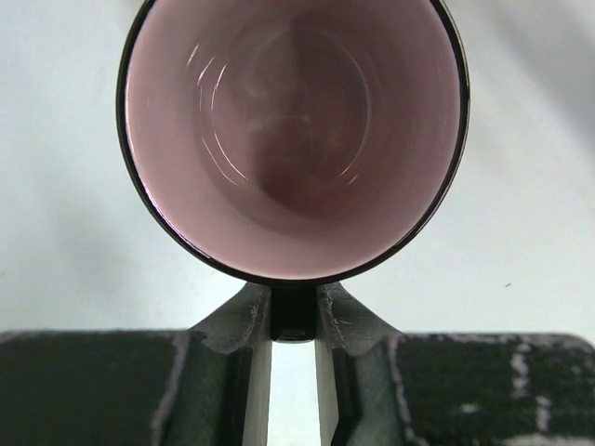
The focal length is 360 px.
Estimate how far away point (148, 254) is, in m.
0.330
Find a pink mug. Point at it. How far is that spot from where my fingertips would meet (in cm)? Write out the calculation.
Where the fingertips would meet: at (296, 269), depth ≈ 14.9 cm
Pink mug: at (292, 130), depth ≈ 14.8 cm
Ahead = object depth − fingertip depth = 14.8 − 14.9 = -0.1 cm
Right of the fingertips ≈ -0.2 cm
Down from the fingertips ≈ -5.7 cm
Distance = √(ahead² + right² + down²) = √((-0.1)² + (-0.2)² + (-5.7)²) = 5.7 cm
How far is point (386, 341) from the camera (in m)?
0.034
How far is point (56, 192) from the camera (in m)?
0.330
